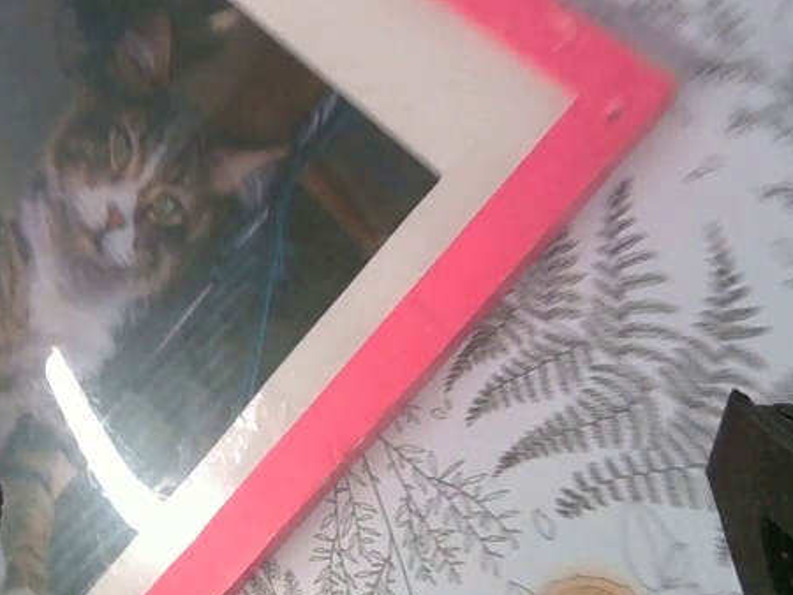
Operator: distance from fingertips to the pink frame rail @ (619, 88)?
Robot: ~17.6 centimetres
